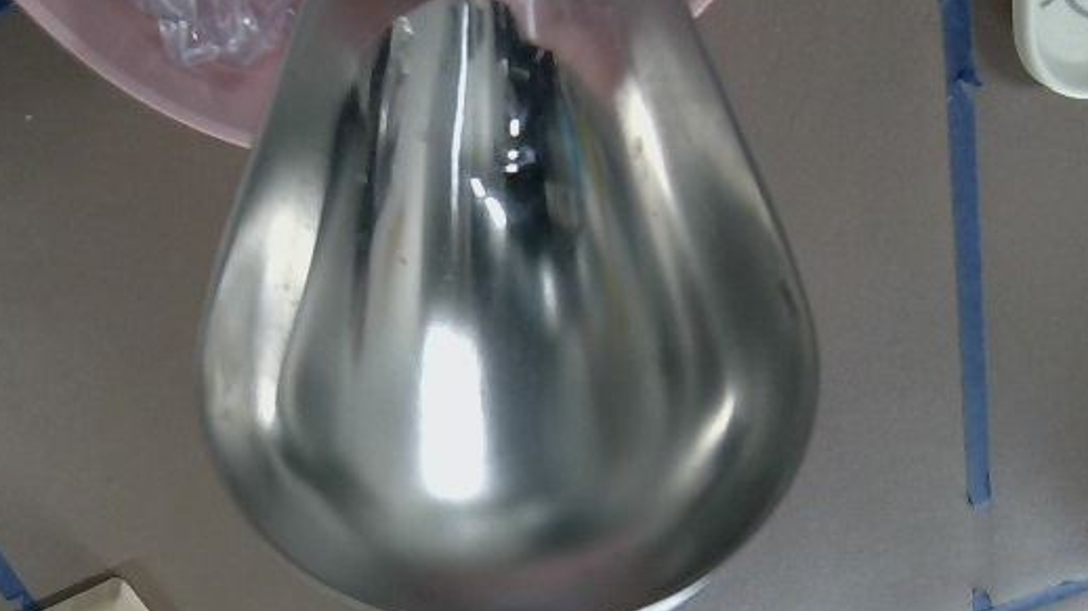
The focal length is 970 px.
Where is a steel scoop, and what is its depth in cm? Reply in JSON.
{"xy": [507, 366], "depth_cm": 12.0}
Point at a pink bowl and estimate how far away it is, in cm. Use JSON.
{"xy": [219, 99], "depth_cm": 23.0}
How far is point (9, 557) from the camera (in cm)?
38.9
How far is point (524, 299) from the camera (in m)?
0.121
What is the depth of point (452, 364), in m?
0.120
